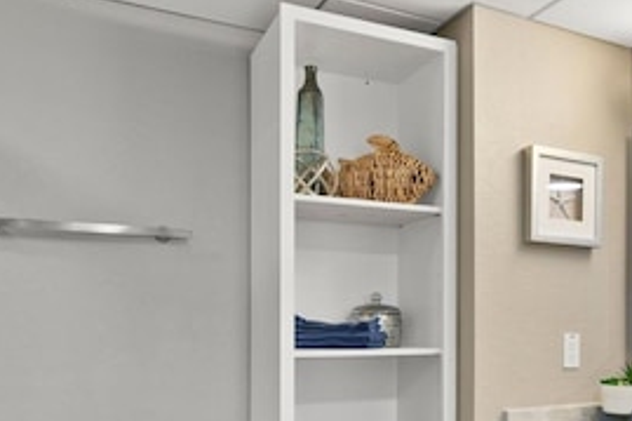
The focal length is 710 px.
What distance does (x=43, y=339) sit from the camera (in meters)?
2.29

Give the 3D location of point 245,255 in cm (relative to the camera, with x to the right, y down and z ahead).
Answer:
(-23, 16, 251)

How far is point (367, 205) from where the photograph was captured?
7.42 feet

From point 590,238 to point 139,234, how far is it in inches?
58.2

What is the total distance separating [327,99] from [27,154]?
0.97 meters

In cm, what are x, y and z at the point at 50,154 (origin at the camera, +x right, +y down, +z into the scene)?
(-79, -15, 239)

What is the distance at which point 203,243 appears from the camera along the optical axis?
97.7 inches

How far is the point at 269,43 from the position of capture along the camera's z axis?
2.41 meters

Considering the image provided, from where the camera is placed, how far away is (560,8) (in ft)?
7.60

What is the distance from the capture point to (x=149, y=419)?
7.64ft

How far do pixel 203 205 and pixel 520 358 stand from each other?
1.18 meters

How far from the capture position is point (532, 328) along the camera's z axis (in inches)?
89.2

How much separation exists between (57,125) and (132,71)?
11.5 inches

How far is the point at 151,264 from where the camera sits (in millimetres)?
2418

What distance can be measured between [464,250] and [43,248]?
1.29 metres

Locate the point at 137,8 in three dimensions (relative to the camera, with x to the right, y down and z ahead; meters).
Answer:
(-0.55, -0.63, 2.55)

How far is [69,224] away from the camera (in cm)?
226

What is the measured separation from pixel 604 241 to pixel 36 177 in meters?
1.86
